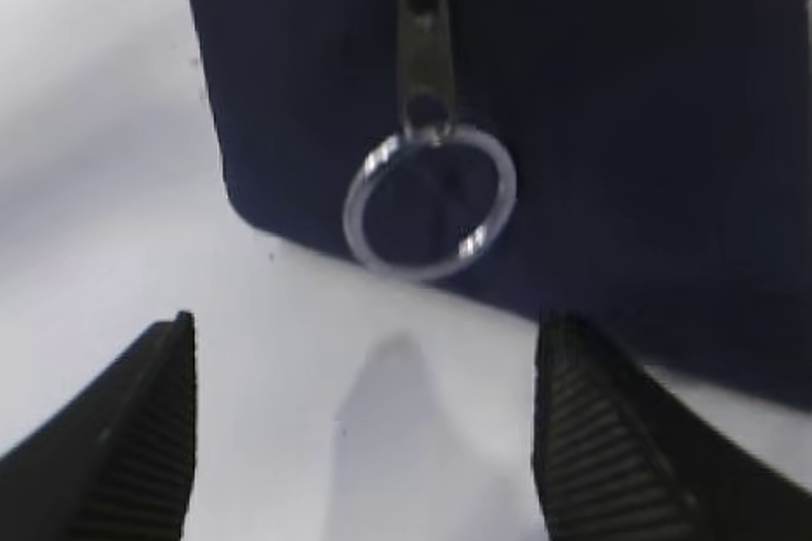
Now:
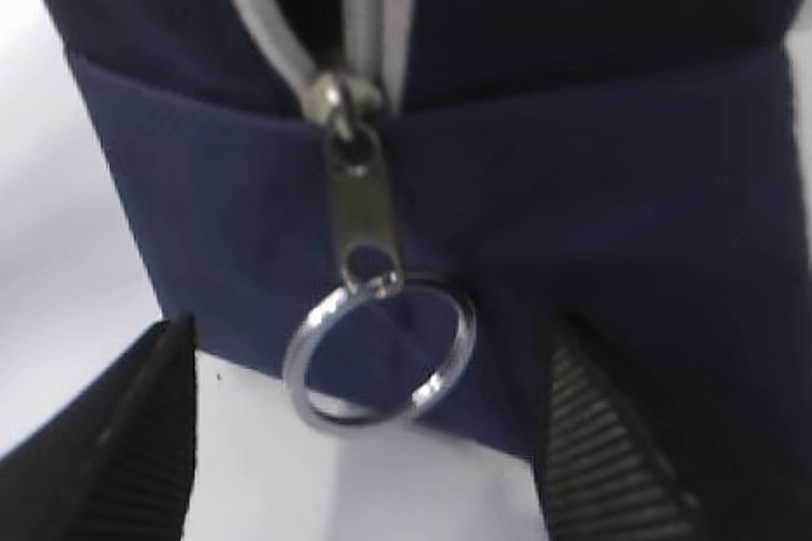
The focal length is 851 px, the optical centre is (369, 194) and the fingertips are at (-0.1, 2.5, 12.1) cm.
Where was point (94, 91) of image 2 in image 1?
out of view
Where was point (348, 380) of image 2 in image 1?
[396, 237]
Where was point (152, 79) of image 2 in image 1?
out of view
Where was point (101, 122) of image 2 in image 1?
out of view
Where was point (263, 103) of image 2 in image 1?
out of view
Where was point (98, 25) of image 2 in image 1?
out of view
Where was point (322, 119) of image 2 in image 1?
out of view
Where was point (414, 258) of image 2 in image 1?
[466, 111]
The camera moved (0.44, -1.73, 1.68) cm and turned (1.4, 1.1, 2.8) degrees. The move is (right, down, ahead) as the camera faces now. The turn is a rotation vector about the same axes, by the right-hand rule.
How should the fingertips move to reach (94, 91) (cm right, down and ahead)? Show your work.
Match in image 1: out of view, so can't triangulate
Depth by eye: about 12.3 cm
Right of the camera = (x - centre x) * depth / focal length = (94 - 369) * 12.3 / 851 = -4.0 cm
Down from the camera = (y - centre y) * depth / focal length = (91 - 194) * 12.3 / 851 = -1.5 cm
From the fingertips = (right, down, depth) - fingertips = (-4.0, -1.5, 12.3) - (-0.1, 2.5, 12.1) = (-3.9, -4.0, 0.2) cm
Is that point where the fingertips would close? no
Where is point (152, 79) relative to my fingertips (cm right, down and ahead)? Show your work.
Match in image 1: out of view, so can't triangulate
Depth by eye: about 11.5 cm
Right of the camera = (x - centre x) * depth / focal length = (152 - 369) * 11.5 / 851 = -2.9 cm
Down from the camera = (y - centre y) * depth / focal length = (79 - 194) * 11.5 / 851 = -1.6 cm
From the fingertips = (right, down, depth) - fingertips = (-2.9, -1.6, 11.5) - (-0.1, 2.5, 12.1) = (-2.8, -4.1, -0.6) cm
Is that point where the fingertips would close? no
